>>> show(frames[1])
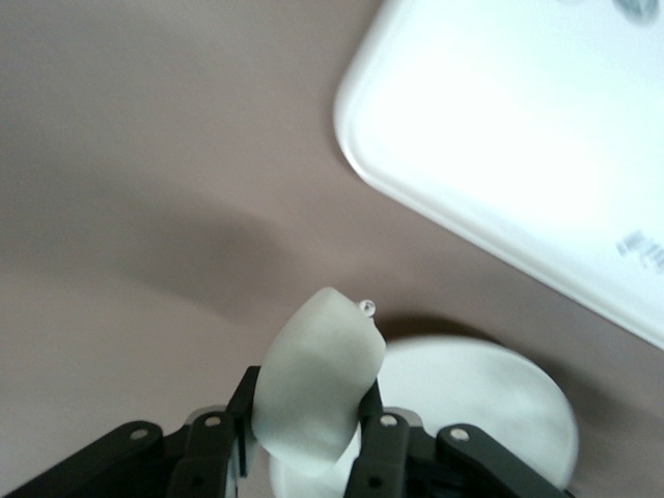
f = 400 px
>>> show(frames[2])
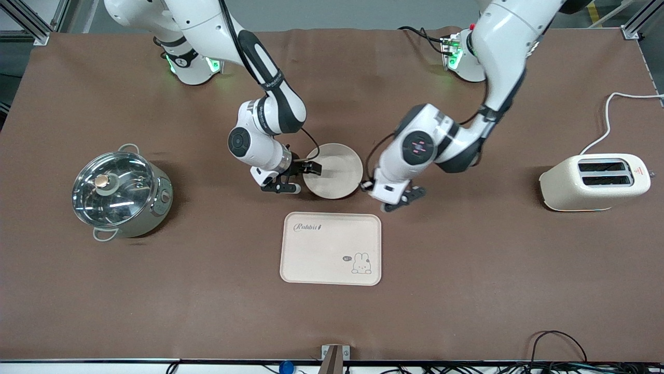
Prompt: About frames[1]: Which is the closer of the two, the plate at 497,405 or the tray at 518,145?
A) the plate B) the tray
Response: B) the tray

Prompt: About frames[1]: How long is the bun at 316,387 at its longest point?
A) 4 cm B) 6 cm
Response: B) 6 cm

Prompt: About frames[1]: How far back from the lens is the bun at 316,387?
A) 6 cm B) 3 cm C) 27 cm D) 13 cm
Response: D) 13 cm

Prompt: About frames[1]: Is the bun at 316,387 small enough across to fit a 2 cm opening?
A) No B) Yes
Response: A) No

